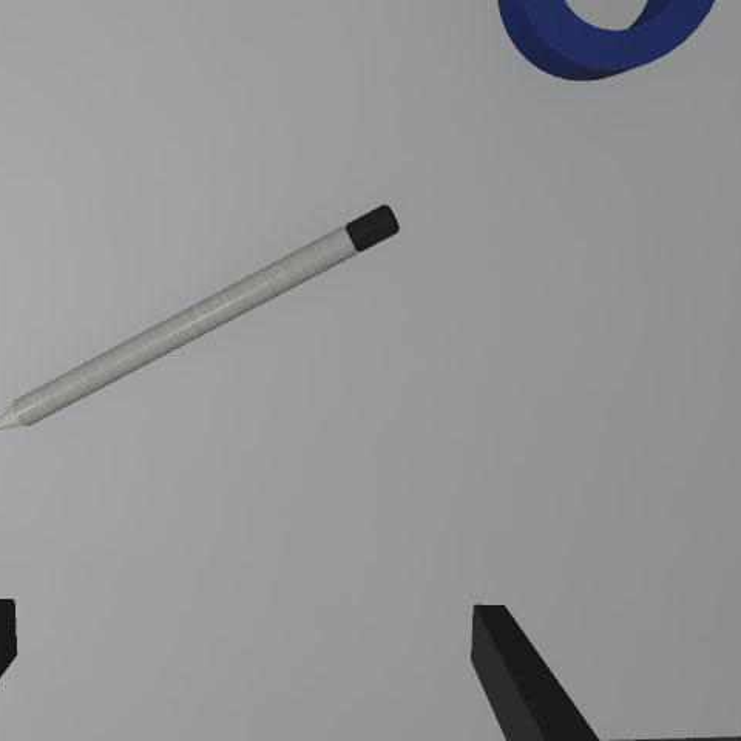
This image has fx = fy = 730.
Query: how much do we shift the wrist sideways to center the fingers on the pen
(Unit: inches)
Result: left: 0.7
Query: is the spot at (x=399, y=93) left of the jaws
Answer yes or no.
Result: no
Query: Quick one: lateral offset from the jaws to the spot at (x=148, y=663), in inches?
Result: left: 1.6
